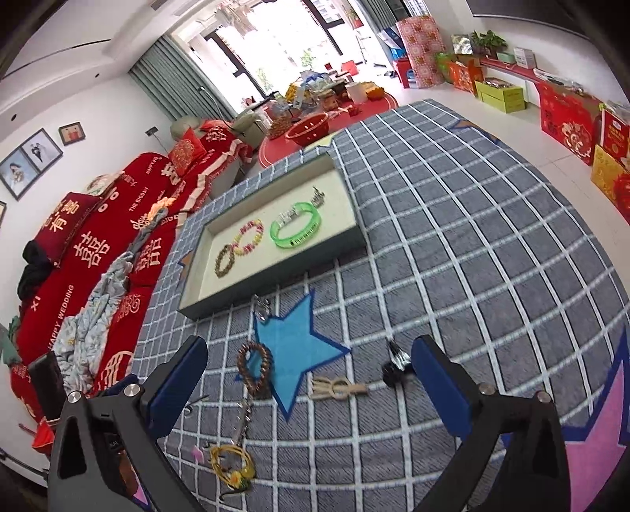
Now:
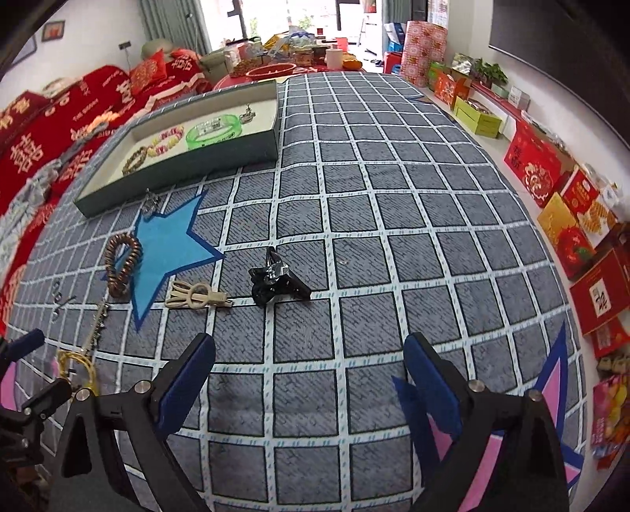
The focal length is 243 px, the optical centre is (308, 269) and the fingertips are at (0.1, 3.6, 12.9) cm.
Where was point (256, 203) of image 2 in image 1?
[364, 296]
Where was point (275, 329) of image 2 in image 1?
[406, 401]
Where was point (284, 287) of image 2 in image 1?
[408, 371]
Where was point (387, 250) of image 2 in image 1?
[478, 316]
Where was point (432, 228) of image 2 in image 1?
[509, 281]
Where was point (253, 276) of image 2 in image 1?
[385, 370]
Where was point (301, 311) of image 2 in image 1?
[422, 384]
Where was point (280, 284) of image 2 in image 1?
[405, 371]
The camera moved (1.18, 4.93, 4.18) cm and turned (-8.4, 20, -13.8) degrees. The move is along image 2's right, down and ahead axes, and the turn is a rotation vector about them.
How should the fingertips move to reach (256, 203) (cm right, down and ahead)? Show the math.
Same point in image 1: (364, 296)
Lens distortion: too large to triangulate
Depth by eye ≈ 19.2 cm
Right of the camera ≈ -4.3 cm
Down from the camera ≈ -5.5 cm
Offset = (right, down, depth) − fingertips = (-4.3, -5.5, 19.2) − (0.1, 3.6, 12.9) = (-4.4, -9.1, 6.3) cm
Would the fingertips close on that exact spot? no
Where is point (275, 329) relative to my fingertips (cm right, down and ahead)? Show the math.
Same point in image 1: (406, 401)
Lens distortion: too large to triangulate
Depth by eye ≈ 13.8 cm
Right of the camera = (x − centre x) × depth ÷ focal length = (275 − 308) × 13.8 ÷ 243 = -1.9 cm
Down from the camera = (y − centre y) × depth ÷ focal length = (329 − 269) × 13.8 ÷ 243 = 3.4 cm
Offset = (right, down, depth) − fingertips = (-1.9, 3.4, 13.8) − (0.1, 3.6, 12.9) = (-2.0, -0.2, 0.9) cm
Would the fingertips close on that exact spot? maybe
